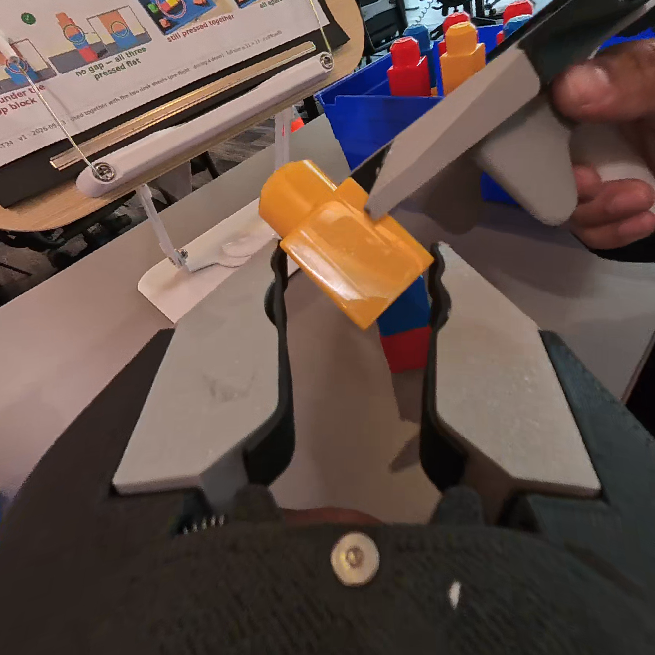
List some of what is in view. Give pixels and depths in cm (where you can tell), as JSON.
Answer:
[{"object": "blue block", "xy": [406, 301]}, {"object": "instruction board", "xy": [89, 10], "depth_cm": 24.3}, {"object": "blue bin", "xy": [378, 118], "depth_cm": 37.4}, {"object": "orange block", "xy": [347, 257], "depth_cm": 12.1}, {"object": "red block", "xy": [409, 350], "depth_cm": 24.8}]

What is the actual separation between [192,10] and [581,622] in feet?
1.191

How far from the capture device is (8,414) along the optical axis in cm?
36.6

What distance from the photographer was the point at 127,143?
0.260m

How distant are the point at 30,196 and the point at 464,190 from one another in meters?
0.249

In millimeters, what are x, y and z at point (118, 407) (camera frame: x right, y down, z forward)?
(-38, 14, 79)

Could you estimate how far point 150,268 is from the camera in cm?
45.8

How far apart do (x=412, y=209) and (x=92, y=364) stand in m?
0.330

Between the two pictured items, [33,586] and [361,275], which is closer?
[33,586]

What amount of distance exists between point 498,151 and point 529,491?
0.335 ft

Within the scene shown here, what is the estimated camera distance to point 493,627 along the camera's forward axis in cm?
4.7

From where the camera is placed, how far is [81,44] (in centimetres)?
24.4

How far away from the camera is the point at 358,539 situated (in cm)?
5.6

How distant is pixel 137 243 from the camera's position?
523 mm

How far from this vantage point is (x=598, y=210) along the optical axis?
0.537ft

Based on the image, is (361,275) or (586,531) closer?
(586,531)

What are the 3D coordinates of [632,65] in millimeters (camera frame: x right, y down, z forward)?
(105, -90, 118)
